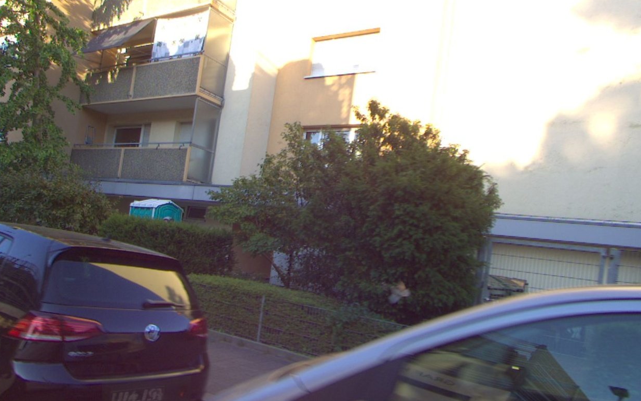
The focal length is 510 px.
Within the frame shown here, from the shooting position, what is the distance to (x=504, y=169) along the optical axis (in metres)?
13.7

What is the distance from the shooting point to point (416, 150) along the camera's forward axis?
8.86 meters

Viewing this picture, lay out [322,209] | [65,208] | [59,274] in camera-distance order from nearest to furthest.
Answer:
[59,274] → [322,209] → [65,208]

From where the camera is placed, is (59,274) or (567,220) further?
(567,220)

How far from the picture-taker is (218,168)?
16414mm

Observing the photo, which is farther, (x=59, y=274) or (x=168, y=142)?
(x=168, y=142)

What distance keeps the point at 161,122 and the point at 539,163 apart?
1236cm

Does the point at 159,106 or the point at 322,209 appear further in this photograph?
the point at 159,106

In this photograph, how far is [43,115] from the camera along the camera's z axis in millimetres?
17791

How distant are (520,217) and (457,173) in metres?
5.84

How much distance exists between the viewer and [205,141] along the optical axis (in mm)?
16673

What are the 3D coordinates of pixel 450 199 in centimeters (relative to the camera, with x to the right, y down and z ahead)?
(171, 0, 684)

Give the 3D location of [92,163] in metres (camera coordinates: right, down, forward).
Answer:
(-8.20, -1.30, 18.08)

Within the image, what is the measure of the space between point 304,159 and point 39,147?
9859 millimetres

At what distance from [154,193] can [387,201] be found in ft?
35.2

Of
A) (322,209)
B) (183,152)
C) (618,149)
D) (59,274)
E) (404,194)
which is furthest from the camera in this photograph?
(183,152)

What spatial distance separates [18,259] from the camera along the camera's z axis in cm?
317

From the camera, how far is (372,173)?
7667mm

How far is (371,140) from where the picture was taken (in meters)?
9.42

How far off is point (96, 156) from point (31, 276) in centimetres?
1626

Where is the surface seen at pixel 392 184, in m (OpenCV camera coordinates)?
(0.95, -0.19, 6.91)

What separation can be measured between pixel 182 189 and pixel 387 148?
25.7 feet

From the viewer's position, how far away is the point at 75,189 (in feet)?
38.8
